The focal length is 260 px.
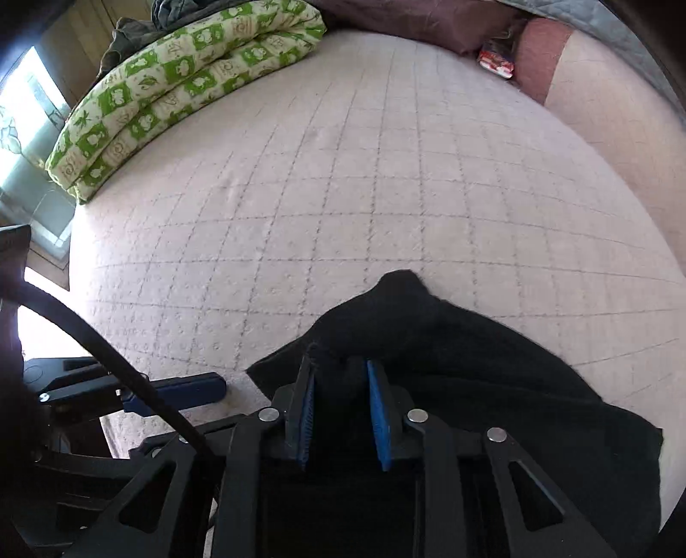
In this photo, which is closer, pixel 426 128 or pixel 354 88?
pixel 426 128

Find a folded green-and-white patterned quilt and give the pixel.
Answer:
[172, 90]

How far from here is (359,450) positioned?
3.84 inches

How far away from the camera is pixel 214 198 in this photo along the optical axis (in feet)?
0.551

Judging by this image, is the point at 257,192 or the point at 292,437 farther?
the point at 257,192

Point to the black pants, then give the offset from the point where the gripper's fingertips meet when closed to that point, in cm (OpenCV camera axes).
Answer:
(471, 356), offset (6.3, -0.7, -1.6)

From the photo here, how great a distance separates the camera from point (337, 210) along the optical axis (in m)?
0.154

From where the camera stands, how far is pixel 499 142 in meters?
0.177

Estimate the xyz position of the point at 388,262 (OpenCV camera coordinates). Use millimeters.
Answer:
(26, -17, 137)

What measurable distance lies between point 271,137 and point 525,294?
0.734 feet

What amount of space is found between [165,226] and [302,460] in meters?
0.185

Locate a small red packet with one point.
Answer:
[494, 60]

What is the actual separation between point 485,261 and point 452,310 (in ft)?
0.138

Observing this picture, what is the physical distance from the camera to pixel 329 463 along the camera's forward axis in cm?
9.7

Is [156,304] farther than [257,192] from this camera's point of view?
No

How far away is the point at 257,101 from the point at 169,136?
4.54 inches

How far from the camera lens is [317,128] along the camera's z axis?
192 millimetres

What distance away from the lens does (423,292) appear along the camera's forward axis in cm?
12.4

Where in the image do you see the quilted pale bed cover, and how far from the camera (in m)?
[343, 193], 0.159 m

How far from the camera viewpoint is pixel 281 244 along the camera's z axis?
14.7 cm

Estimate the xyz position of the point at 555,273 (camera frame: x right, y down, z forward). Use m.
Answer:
(0.139, -0.013, 0.126)
